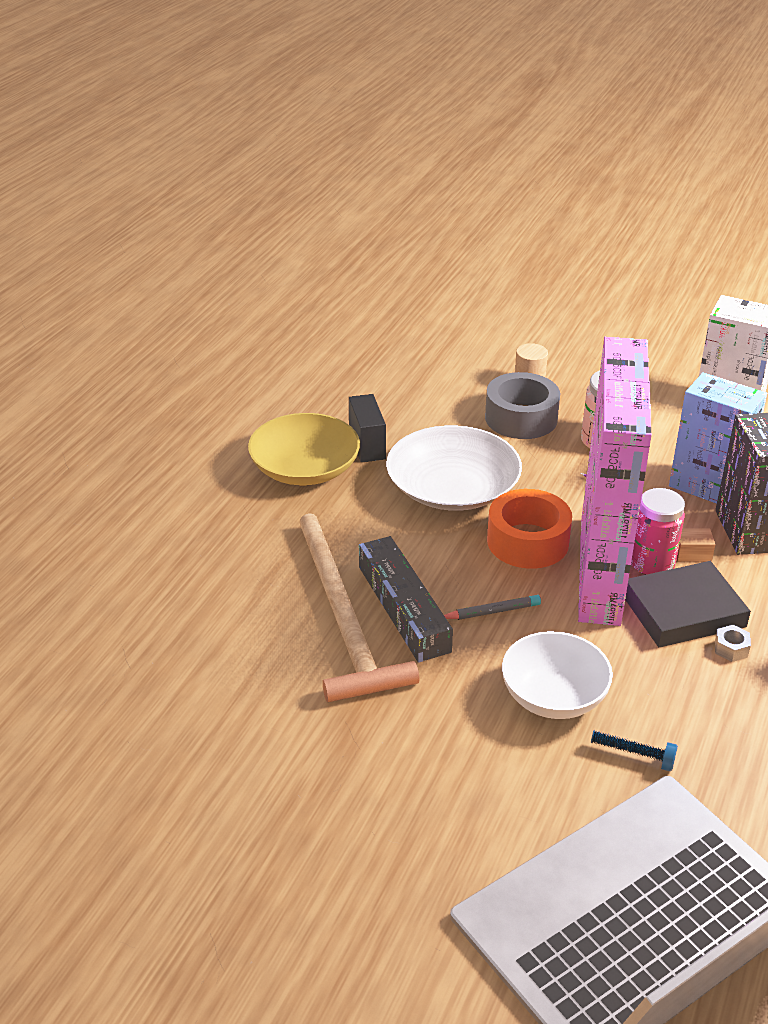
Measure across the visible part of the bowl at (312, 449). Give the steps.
Actual size ≈ 15.6 cm
Edge pixels: (249, 449), (358, 449)
Size in the image = 358 − 249 = 109 px
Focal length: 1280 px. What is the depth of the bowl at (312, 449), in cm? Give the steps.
Depth = focal length × actual size ÷ size in the image = 1280 × 15.6 ÷ 109 = 183.2 cm
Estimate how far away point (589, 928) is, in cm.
123.4
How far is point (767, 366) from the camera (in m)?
1.88
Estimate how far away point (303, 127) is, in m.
2.85
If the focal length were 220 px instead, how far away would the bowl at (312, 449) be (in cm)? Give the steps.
Depth = focal length × actual size ÷ size in the image = 220 × 15.6 ÷ 109 = 31.5 cm
